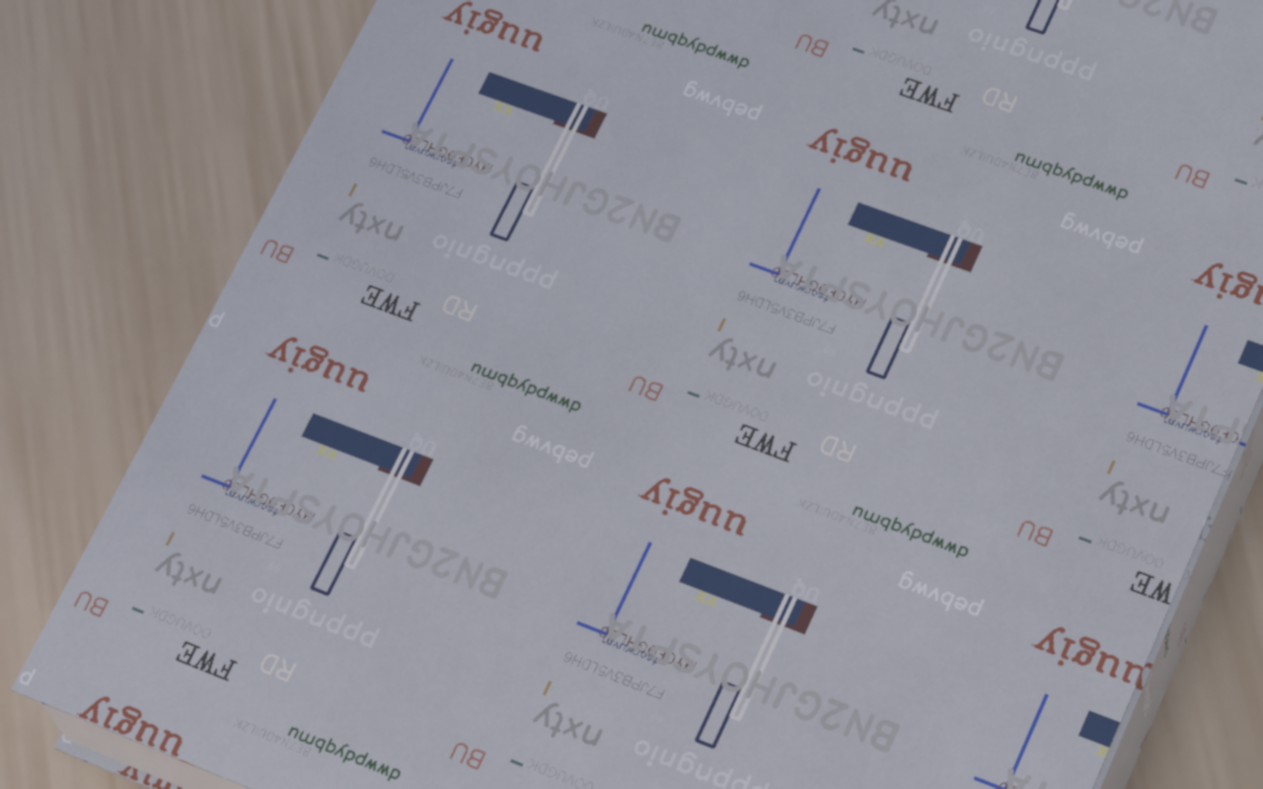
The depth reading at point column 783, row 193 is 65.4 cm.
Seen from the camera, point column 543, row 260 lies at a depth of 65.4 cm.
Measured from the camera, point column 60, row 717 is 64.6 cm away.
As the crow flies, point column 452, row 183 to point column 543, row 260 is 2.1 cm.
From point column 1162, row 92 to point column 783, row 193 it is 6.4 cm.
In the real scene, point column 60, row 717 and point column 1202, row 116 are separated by 21.0 cm, point to point.
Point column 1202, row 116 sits 65.1 cm from the camera.
